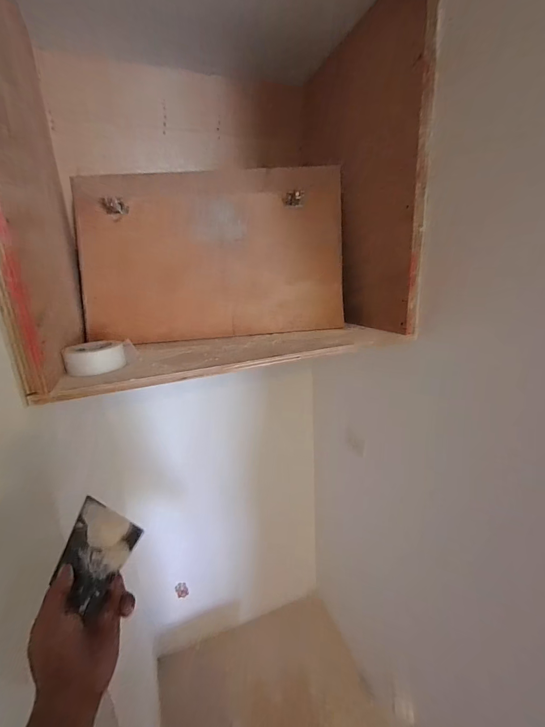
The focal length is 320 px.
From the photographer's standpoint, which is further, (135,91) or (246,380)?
(246,380)

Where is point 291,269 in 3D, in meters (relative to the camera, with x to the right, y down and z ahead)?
(0.056, -0.283, 0.953)

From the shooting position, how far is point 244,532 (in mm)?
1605

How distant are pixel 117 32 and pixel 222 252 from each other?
1.987 feet

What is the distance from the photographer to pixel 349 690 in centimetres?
132.6

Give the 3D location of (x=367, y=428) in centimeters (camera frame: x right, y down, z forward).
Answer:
(49.1, 33.4, 163.7)

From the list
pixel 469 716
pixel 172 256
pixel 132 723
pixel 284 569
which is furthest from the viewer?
pixel 284 569

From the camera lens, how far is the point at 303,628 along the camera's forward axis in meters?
1.528

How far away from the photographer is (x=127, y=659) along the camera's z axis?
4.244ft

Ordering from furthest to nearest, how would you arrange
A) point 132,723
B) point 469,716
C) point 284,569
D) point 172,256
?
point 284,569 > point 132,723 > point 469,716 > point 172,256

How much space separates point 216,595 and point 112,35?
82.21 inches

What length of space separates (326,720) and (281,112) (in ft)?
7.546

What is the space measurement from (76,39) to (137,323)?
2.360 ft

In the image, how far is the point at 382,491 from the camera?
1545 millimetres

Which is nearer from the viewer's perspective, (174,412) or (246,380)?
(174,412)

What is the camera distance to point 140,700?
125.2cm

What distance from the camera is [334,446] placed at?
1.736m

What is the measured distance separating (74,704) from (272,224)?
39.23 inches

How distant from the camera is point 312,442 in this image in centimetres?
163.5

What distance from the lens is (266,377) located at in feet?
5.271

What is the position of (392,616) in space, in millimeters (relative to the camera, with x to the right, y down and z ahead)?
(507, 1065, 1336)

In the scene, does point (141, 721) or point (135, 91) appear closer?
point (135, 91)

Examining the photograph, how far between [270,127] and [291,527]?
1.808 meters
